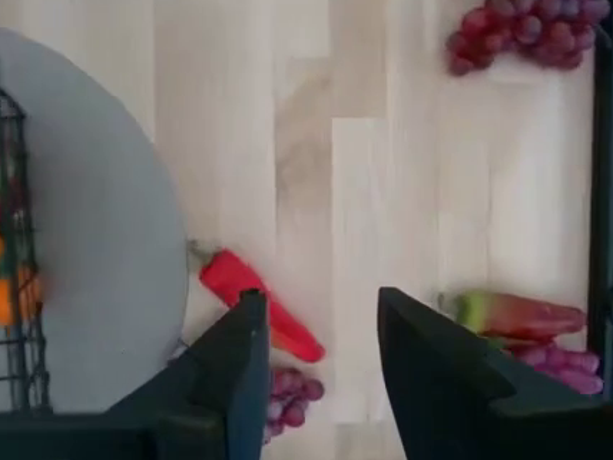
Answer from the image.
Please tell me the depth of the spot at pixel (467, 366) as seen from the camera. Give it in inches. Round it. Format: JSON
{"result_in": 3}
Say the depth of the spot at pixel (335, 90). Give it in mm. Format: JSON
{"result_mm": 388}
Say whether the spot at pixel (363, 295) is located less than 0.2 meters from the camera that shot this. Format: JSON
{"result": false}
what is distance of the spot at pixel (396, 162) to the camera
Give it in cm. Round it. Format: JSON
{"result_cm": 40}
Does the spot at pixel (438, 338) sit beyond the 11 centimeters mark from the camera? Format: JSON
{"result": false}
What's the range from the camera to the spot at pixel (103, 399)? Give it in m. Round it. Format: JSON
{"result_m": 0.36}
